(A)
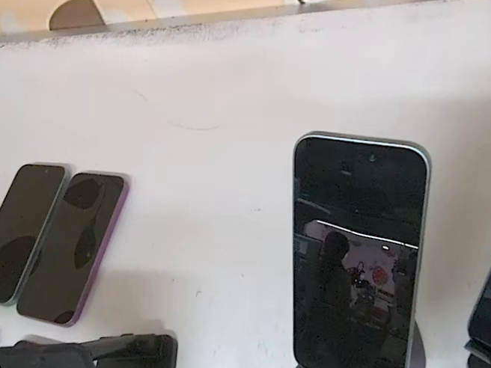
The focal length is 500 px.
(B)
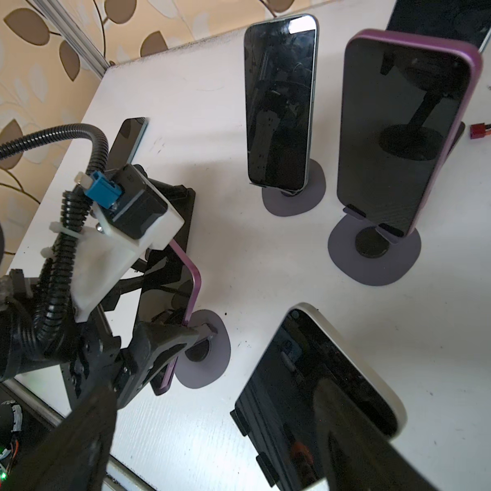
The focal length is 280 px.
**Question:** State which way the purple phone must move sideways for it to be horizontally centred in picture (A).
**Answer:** Right

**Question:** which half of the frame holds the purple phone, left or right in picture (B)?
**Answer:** Right

